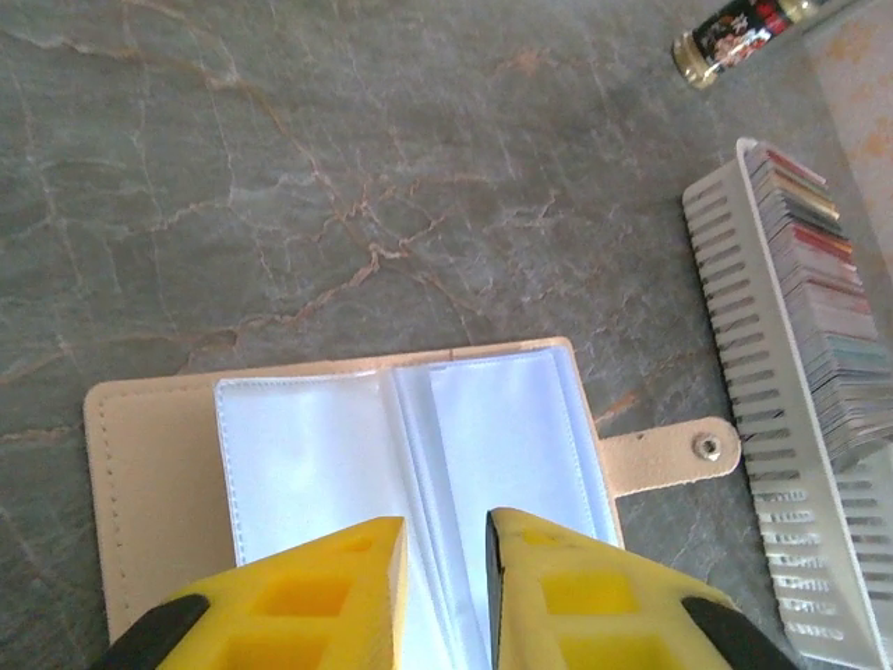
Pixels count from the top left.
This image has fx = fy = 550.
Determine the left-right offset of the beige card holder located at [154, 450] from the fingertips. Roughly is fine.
About 7 cm left, I think.
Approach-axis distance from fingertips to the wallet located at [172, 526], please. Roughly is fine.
About 2 cm along the axis.
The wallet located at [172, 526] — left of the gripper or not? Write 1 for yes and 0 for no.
1
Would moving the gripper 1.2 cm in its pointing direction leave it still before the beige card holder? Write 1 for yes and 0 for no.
1
